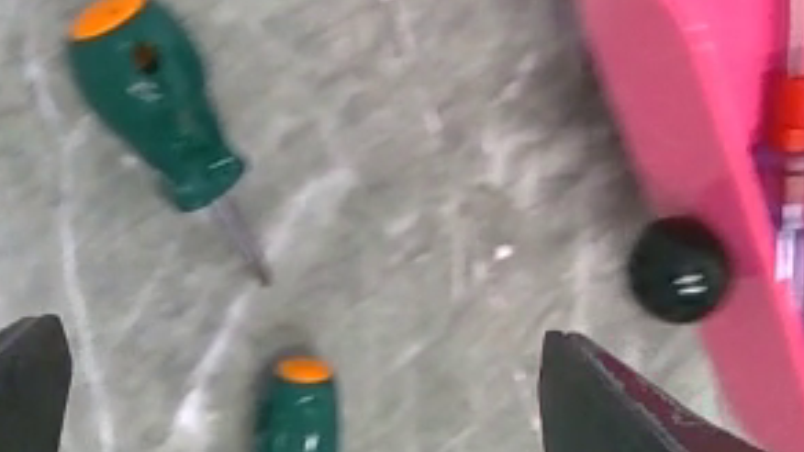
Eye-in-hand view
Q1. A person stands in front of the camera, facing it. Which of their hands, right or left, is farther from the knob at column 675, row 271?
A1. right

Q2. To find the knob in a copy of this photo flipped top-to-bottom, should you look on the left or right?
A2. right

